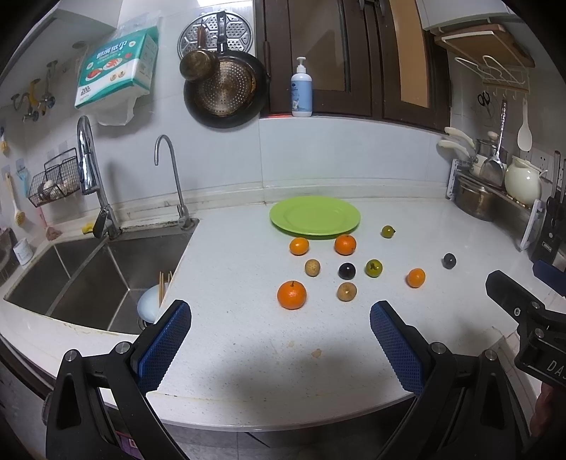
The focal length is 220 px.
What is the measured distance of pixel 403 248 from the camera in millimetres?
404

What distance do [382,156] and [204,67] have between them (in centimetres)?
56.8

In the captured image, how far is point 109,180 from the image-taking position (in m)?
0.545

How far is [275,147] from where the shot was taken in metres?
0.567

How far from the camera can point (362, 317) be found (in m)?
0.270

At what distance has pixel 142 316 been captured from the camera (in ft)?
1.420

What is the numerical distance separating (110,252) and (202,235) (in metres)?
0.358

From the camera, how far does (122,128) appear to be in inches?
18.38

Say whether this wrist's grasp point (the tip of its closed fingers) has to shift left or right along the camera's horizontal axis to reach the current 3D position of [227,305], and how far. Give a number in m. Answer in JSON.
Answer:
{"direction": "left", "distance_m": 0.077}

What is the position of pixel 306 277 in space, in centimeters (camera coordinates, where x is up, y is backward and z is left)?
(-6.1, -35.0, -4.2)

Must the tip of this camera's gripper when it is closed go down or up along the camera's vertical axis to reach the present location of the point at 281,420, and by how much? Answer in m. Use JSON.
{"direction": "down", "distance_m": 0.145}

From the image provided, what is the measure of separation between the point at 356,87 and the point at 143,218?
80.4 cm

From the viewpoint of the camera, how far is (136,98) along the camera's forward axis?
0.394 meters

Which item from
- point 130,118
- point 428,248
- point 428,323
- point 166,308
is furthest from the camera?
point 130,118

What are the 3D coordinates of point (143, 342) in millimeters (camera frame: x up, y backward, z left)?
(-41, -67, 54)

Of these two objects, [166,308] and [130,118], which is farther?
[130,118]

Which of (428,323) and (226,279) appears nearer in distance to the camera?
(428,323)

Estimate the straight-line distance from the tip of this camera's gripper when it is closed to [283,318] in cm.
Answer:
16.5

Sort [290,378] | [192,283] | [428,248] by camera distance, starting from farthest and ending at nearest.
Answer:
1. [428,248]
2. [192,283]
3. [290,378]

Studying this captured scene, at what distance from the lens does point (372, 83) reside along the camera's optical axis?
526 millimetres

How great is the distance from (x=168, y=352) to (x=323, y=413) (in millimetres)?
179

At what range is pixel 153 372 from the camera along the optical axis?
6.2 centimetres

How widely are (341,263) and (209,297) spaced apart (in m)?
0.231

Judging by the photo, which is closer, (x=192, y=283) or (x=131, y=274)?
(x=192, y=283)

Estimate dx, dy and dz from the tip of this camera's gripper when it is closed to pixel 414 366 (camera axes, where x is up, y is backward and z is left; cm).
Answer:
(-1.2, 7.2, -5.0)

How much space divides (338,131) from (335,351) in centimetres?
55.9

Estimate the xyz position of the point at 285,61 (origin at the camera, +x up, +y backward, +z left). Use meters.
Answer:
(0.528, -0.486, -0.016)
